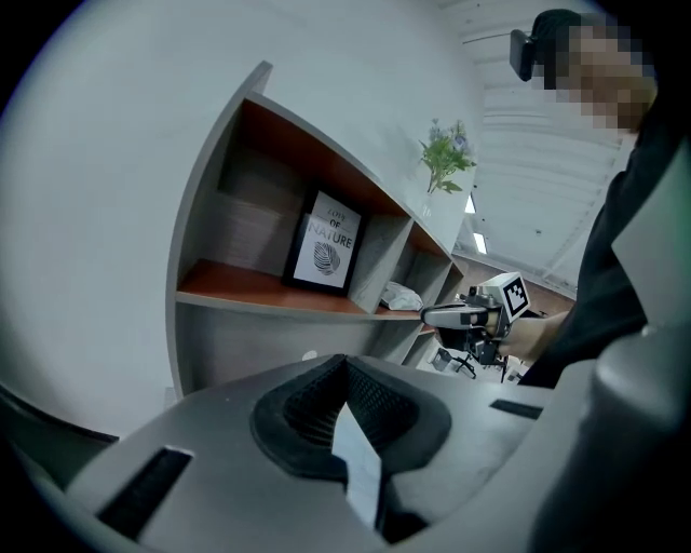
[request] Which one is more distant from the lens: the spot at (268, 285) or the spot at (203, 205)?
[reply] the spot at (268, 285)
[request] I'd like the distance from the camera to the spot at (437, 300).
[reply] 71.9 cm
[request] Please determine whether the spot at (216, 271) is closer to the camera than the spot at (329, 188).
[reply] yes
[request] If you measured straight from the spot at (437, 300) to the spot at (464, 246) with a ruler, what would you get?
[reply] 488.8 cm
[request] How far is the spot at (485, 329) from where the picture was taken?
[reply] 22.6 cm
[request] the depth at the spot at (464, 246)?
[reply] 425.7 cm
